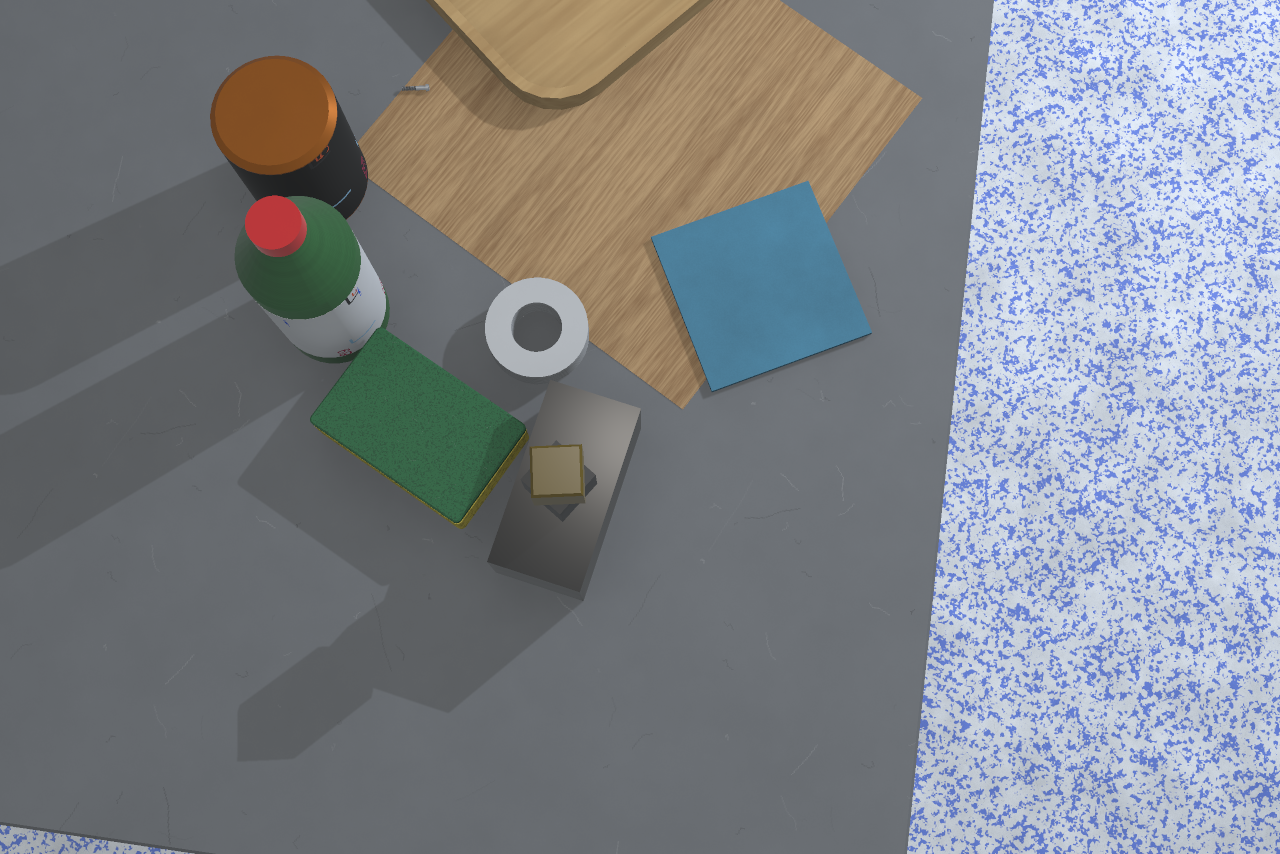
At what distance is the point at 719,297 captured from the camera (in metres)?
0.968

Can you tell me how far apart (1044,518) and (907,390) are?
73.3 cm

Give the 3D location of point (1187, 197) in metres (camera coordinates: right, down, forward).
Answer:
(0.615, -0.258, 1.706)

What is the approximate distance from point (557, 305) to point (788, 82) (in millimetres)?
219

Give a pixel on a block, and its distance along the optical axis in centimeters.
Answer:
(582, 534), 88.5 centimeters

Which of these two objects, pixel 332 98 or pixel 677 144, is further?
pixel 677 144

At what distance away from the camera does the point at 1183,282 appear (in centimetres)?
168.6

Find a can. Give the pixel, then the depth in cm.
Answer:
(288, 134), 87.8 cm

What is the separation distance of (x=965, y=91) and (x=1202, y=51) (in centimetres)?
88.3

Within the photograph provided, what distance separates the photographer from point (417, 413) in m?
0.924

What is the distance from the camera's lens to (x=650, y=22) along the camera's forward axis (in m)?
1.008

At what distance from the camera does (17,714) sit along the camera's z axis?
91.9cm

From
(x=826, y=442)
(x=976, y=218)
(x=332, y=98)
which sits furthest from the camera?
(x=976, y=218)

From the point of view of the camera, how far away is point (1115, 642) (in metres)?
1.605

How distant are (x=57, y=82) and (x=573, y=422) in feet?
1.395

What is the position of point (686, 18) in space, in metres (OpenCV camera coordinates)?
(0.031, -0.270, 1.005)

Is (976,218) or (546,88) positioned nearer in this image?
(546,88)

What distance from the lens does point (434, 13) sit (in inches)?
39.88

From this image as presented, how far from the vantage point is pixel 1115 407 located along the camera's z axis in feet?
5.436
